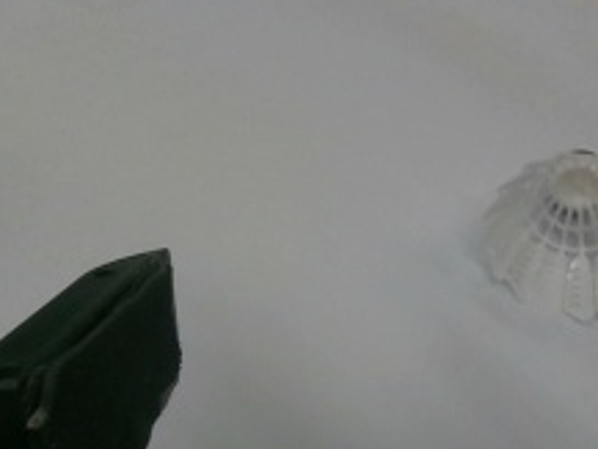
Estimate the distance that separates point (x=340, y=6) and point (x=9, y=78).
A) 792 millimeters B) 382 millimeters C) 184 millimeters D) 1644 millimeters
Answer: C
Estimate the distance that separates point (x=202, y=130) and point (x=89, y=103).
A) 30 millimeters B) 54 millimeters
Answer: B
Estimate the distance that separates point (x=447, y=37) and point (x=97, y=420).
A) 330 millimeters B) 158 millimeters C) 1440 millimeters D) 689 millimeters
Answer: A
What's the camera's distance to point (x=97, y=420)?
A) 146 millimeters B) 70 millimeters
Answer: B
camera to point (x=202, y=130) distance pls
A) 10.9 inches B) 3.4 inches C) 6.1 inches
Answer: A
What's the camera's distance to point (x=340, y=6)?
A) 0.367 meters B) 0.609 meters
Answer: A
